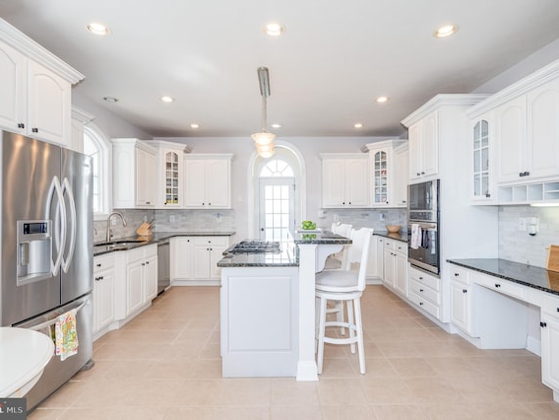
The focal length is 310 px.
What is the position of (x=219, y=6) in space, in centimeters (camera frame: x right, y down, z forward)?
(-42, -144, 221)

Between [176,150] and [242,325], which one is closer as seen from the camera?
[242,325]

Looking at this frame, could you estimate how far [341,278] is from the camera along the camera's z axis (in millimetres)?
2642

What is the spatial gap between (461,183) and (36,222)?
3.76 meters

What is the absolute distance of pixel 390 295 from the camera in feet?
16.1

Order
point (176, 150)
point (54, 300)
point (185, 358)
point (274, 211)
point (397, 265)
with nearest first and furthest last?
point (54, 300) < point (185, 358) < point (397, 265) < point (176, 150) < point (274, 211)

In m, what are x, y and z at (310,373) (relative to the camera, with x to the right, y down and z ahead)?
(0.24, 1.26, 2.43)

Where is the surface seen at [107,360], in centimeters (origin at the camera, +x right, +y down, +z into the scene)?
(-152, 133, 274)

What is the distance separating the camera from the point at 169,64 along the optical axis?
307cm

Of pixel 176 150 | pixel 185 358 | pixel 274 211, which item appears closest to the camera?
pixel 185 358

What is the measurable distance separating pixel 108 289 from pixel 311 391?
93.2 inches

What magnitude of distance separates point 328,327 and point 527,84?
2.89 m

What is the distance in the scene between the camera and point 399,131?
586cm

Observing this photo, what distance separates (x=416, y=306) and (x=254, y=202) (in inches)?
151

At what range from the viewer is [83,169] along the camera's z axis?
8.02 feet

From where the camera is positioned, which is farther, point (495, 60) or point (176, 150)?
point (176, 150)

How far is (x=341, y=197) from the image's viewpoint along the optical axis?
5840 mm

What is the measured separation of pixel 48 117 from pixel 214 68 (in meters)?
1.55

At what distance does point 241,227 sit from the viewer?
6088 mm

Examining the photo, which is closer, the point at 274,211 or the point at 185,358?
the point at 185,358

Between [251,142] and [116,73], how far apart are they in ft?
10.1

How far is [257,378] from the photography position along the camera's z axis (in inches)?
96.2

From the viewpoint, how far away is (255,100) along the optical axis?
13.3ft
